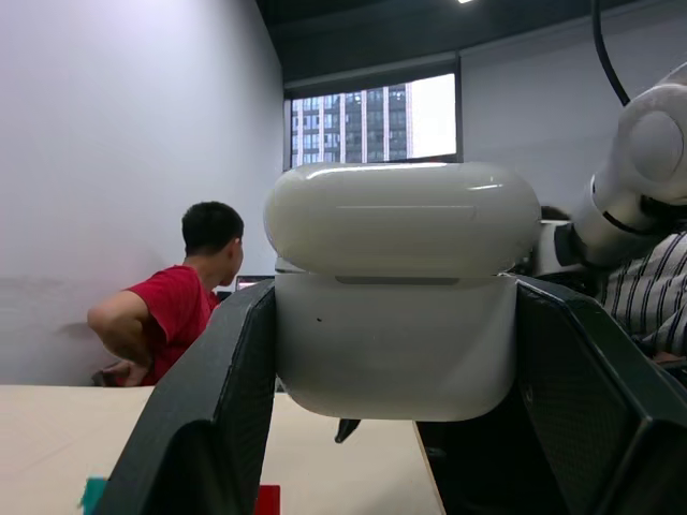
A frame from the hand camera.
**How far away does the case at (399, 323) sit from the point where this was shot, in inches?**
The camera is 3.4 inches from the case at (399, 323).

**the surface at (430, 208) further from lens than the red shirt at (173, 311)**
no

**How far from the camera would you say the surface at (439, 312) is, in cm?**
Its depth is about 8.6 centimetres.

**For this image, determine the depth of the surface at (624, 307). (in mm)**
The depth is 1046 millimetres.

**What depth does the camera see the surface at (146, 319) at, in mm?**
975 millimetres or so.

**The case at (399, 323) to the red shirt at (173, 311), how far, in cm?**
approx 102.0 centimetres

